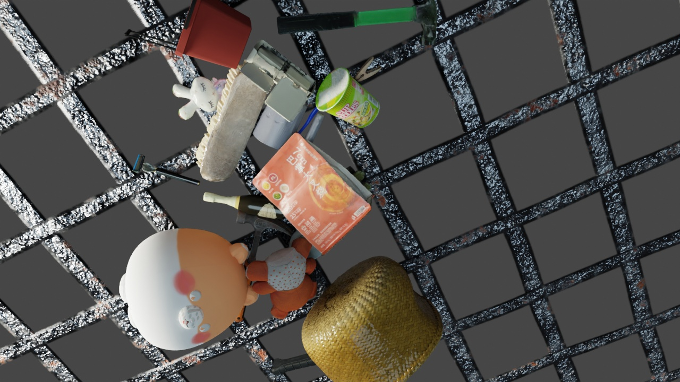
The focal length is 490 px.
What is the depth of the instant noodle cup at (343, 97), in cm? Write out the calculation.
Opposite edges: (324, 78), (369, 125)
Actual span ≈ 13.3 cm
Apparent span = sqrt((369 - 324)^2 + (125 - 78)^2) = 65 px
Distance = focal length * actual span / apparent span = 490 * 13.3 / 65 = 100.3 cm
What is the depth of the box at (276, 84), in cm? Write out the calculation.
Opposite edges: (246, 58), (304, 103)
Actual span ≈ 14.2 cm
Apparent span = sqrt((304 - 246)^2 + (103 - 58)^2) = 73 px
Distance = focal length * actual span / apparent span = 490 * 14.2 / 73 = 95.3 cm
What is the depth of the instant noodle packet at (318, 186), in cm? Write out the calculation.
Opposite edges: (272, 156), (349, 231)
Actual span ≈ 22.7 cm
Apparent span = sqrt((349 - 272)^2 + (231 - 156)^2) = 107 px
Distance = focal length * actual span / apparent span = 490 * 22.7 / 107 = 104.0 cm
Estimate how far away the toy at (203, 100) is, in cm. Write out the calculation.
Opposite edges: (172, 88), (223, 88)
Actual span ≈ 10.7 cm
Apparent span = 223 - 172 = 51 px
Distance = focal length * actual span / apparent span = 490 * 10.7 / 51 = 102.8 cm
